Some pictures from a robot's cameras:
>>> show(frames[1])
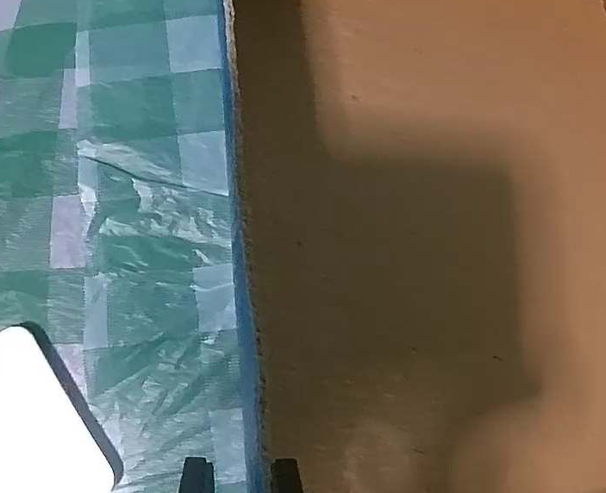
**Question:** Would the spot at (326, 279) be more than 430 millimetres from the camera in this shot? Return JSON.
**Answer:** {"estimate": false}

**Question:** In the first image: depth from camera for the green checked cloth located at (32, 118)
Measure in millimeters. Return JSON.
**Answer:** {"estimate_mm": 200}

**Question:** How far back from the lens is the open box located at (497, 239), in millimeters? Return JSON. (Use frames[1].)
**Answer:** {"estimate_mm": 214}

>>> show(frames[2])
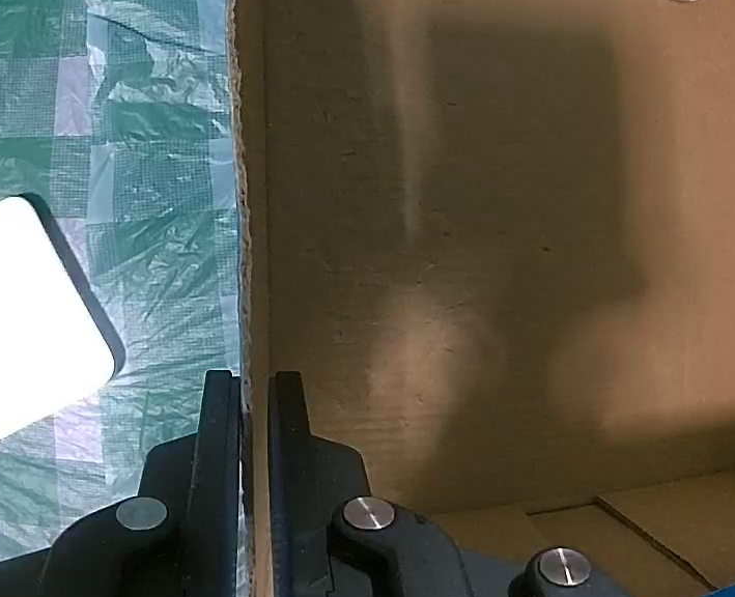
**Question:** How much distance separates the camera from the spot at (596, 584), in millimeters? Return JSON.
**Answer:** {"estimate_mm": 72}

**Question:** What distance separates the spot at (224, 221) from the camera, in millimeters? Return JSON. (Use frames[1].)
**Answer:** {"estimate_mm": 201}

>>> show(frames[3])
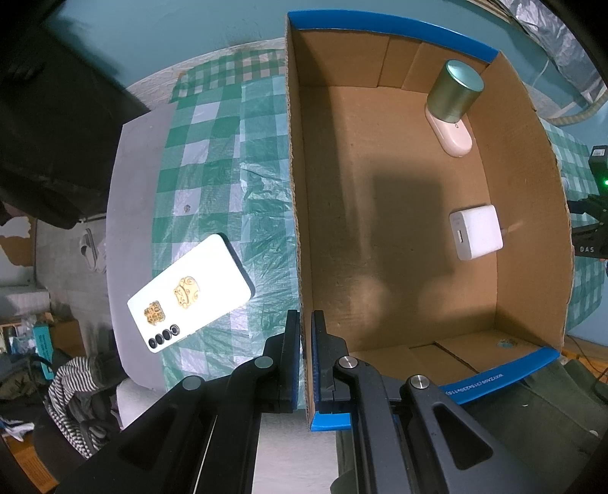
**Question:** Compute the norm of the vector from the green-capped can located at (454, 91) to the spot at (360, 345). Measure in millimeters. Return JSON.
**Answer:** {"estimate_mm": 258}

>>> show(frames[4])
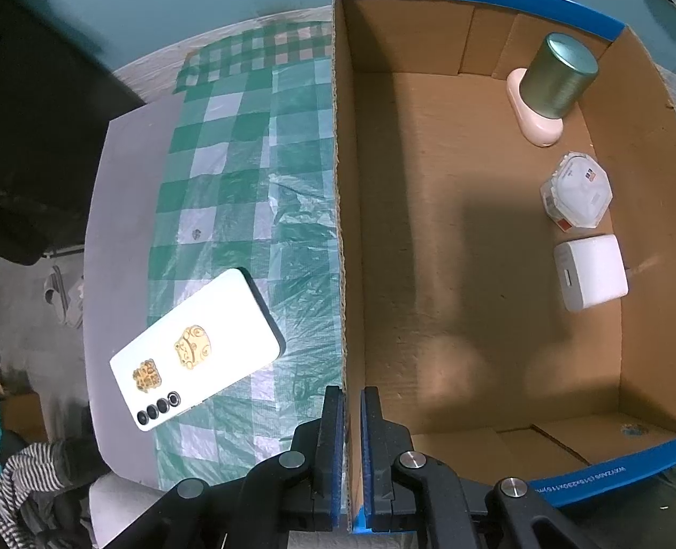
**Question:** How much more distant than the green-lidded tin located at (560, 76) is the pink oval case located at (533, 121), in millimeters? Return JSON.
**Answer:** {"estimate_mm": 51}

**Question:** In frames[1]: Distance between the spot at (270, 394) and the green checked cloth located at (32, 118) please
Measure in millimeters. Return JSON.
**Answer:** {"estimate_mm": 151}

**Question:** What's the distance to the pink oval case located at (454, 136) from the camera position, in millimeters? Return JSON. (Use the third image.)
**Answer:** {"estimate_mm": 183}

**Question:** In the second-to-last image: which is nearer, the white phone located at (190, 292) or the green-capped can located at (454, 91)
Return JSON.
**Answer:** {"estimate": "green-capped can"}

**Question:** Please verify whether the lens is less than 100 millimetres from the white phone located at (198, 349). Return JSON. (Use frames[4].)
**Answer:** {"estimate": false}

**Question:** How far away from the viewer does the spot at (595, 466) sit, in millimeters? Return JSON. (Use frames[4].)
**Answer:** {"estimate_mm": 103}

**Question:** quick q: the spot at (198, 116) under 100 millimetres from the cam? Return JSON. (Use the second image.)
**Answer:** {"estimate": false}

